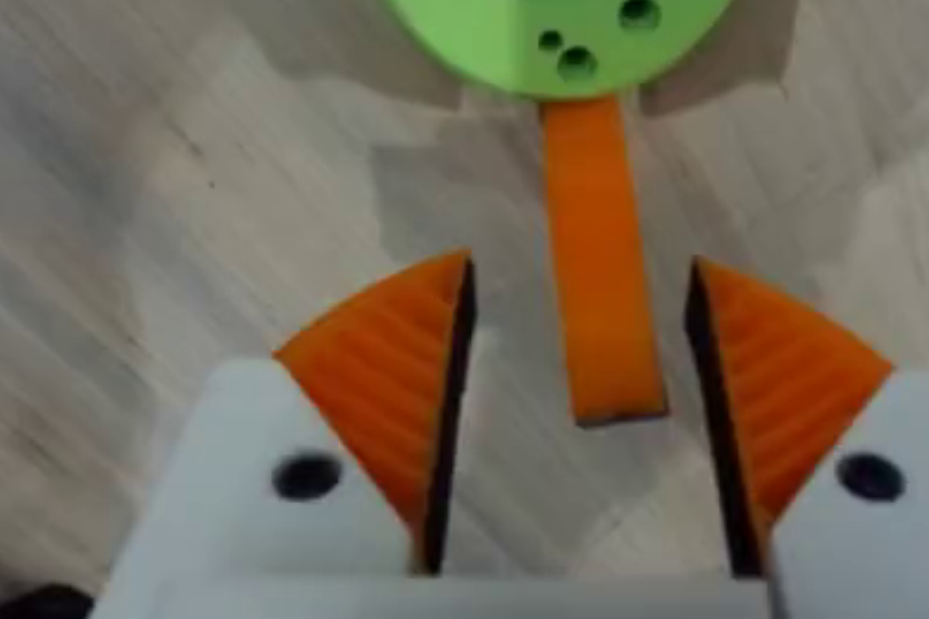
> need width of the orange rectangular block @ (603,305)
18 millimetres
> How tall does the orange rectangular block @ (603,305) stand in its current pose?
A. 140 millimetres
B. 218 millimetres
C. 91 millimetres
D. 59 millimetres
C.
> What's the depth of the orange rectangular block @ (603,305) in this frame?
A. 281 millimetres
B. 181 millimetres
B.
